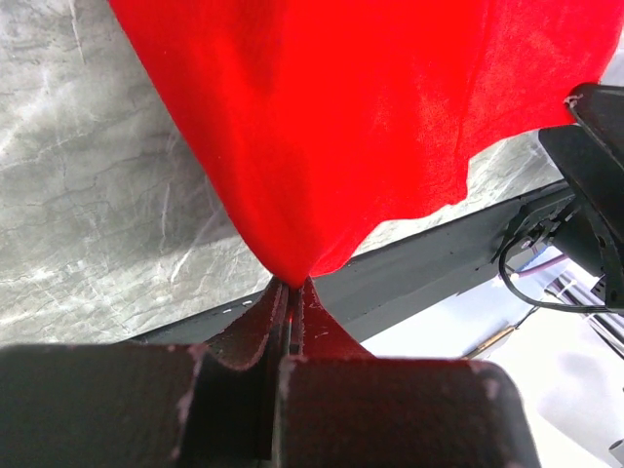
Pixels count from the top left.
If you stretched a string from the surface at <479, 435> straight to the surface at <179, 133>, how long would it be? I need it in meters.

0.113 meters

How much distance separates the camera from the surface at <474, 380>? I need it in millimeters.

32 millimeters

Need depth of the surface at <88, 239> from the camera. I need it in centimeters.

12.5 centimeters

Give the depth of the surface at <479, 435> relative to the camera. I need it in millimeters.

29 millimeters

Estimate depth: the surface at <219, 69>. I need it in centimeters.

10.8 centimeters

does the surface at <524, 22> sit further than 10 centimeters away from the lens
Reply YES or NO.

YES

